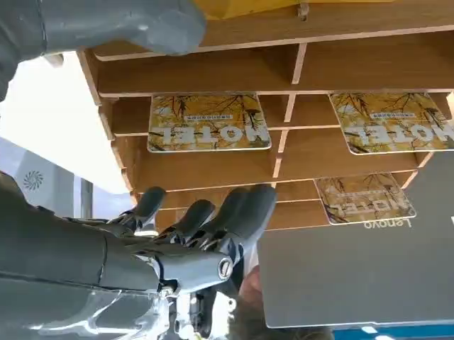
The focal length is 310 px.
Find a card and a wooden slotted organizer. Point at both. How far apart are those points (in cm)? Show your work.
Card: pixel (198, 123), depth ≈ 13.9 cm
Wooden slotted organizer: pixel (366, 47), depth ≈ 16.4 cm
Difference across the image ≈ 10.0 cm
Depth difference = 16.4 - 13.9 = 2.5 cm
Distance = sqrt(difference across the image^2 + depth difference^2) = sqrt(10.0^2 + 2.5^2) = 10.3 cm
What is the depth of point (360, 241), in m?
0.406
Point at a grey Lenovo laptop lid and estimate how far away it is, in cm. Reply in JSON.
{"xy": [353, 273], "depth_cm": 38.9}
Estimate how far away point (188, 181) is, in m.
0.220
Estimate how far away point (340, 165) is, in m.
0.214
